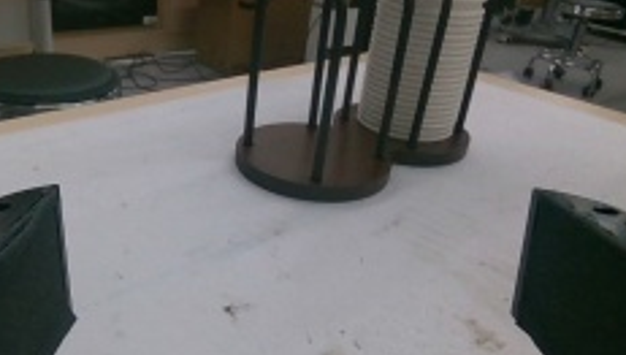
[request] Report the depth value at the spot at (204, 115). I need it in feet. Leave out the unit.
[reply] 1.6
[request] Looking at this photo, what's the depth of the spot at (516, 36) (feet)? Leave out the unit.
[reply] 13.7
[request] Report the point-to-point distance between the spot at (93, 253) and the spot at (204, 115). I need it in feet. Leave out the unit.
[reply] 0.7
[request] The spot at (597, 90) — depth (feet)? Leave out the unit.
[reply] 11.3
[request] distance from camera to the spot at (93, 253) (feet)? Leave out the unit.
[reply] 1.0
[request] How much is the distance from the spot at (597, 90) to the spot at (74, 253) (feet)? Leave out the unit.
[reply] 11.8
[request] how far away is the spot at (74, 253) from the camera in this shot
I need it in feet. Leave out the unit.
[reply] 0.9
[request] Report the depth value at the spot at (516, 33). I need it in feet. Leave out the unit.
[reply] 13.9
